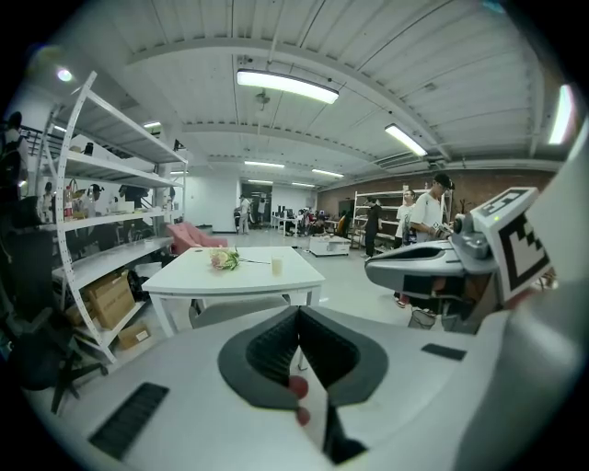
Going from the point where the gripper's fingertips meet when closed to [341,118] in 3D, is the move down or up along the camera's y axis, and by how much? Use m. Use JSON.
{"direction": "up", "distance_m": 2.246}

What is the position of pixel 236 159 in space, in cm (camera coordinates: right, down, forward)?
(-207.0, -267.5, 424.9)

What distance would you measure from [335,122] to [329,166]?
98.58 inches

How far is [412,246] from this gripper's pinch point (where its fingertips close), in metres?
0.153

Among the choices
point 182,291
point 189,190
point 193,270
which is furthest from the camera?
point 189,190

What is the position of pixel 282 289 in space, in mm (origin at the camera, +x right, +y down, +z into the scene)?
(-55, 236, 588)

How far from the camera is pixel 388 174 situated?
148.47 inches

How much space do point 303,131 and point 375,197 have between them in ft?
10.222

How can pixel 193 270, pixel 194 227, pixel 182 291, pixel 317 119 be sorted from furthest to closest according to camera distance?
pixel 317 119, pixel 194 227, pixel 193 270, pixel 182 291

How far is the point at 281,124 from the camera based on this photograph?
2.447m

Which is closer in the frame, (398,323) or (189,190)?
(398,323)

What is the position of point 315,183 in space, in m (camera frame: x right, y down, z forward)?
(0.784, -2.106, 5.289)

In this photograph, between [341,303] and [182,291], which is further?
[341,303]

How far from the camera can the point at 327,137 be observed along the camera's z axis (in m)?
2.824

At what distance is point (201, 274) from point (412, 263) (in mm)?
721

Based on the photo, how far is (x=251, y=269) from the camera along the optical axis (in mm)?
675

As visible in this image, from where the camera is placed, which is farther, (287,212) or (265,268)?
(287,212)

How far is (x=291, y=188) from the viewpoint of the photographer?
206.66 inches

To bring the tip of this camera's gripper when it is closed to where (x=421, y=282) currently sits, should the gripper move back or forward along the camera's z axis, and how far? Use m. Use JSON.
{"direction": "back", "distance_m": 0.020}

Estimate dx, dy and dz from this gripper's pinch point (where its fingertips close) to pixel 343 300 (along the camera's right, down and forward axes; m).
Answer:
(0.621, 0.787, 1.551)

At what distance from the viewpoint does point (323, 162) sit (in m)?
4.423

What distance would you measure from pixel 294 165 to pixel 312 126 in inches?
90.36

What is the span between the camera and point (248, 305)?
0.412 m

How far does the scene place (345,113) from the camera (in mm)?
1890

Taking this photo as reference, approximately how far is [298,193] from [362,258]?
11.254 ft

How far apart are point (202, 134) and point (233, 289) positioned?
13.195 ft

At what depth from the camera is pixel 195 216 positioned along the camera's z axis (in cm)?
468.2
